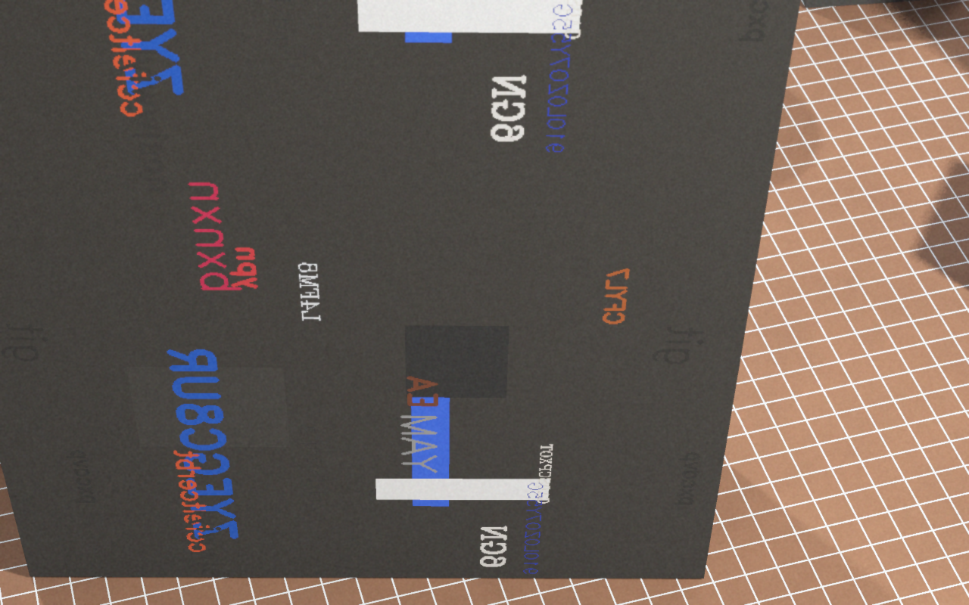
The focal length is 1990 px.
**Compare the depth of the point at (300, 478) and the point at (924, 88). Which is farther?**
The point at (924, 88)

**Give an estimate of the distance between the point at (737, 337) and the point at (51, 366). Give it in m.**
Around 0.188 m

**depth from camera for the point at (715, 37)
Give it in m.**
Around 0.463 m

**How far does the camera sit from the point at (91, 509) in m?**
Around 0.593 m

